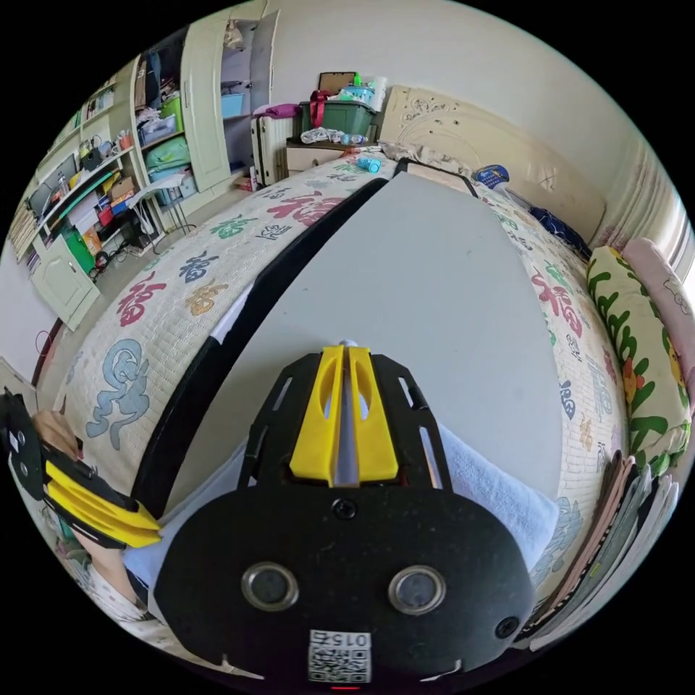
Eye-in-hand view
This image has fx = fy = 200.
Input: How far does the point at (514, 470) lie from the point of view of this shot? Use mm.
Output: ~164 millimeters.
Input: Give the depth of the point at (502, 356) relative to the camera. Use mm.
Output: ~246 millimeters.
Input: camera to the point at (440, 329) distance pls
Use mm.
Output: ~250 millimeters.
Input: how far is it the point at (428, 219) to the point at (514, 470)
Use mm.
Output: ~561 millimeters.
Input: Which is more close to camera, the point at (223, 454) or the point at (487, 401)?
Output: The point at (223, 454).
